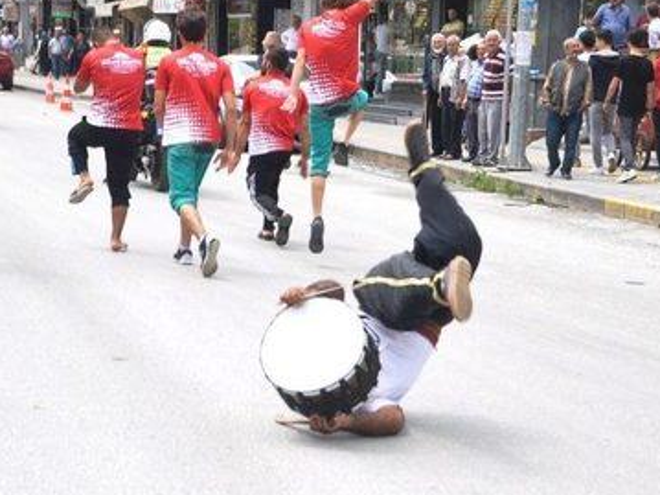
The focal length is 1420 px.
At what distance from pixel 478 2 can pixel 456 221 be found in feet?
74.1

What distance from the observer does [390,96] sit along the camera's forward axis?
30.7 meters

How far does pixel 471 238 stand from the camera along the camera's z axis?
5792 mm

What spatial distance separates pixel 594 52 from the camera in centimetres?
1785

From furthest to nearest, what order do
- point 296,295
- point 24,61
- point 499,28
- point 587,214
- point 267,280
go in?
point 24,61, point 499,28, point 587,214, point 267,280, point 296,295

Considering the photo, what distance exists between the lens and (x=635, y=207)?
15.0 m

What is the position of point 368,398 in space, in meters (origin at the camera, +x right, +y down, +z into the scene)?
(0.16, 0.62, 5.84)

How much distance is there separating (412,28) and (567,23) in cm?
580

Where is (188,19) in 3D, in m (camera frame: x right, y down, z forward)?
(-0.98, -1.58, 9.90)

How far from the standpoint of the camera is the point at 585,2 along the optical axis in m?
25.2

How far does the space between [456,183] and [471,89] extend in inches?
66.9

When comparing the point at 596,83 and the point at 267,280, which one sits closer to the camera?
the point at 267,280

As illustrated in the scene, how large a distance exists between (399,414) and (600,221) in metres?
9.50

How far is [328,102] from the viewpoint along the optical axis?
11.3 metres

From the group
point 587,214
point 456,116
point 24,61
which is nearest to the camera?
point 587,214

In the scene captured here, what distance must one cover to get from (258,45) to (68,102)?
9397 millimetres

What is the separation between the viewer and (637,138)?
754 inches

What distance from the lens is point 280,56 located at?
460 inches

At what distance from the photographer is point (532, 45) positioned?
1820cm

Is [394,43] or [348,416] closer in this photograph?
[348,416]

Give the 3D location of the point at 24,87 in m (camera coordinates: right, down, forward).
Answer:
(-9.41, -4.94, 44.28)

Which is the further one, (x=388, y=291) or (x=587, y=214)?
(x=587, y=214)

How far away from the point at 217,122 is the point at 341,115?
4.83 ft
